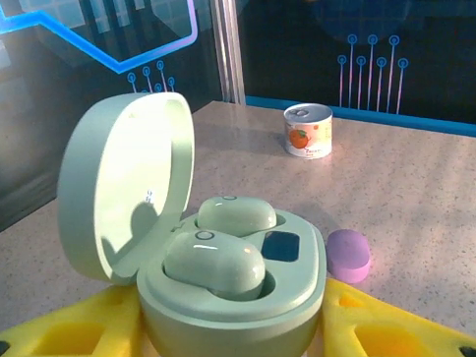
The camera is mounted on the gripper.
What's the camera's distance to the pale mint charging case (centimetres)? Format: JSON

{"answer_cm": 9.1}

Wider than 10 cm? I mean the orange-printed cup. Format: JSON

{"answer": false}

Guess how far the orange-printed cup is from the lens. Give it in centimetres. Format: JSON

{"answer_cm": 58.9}

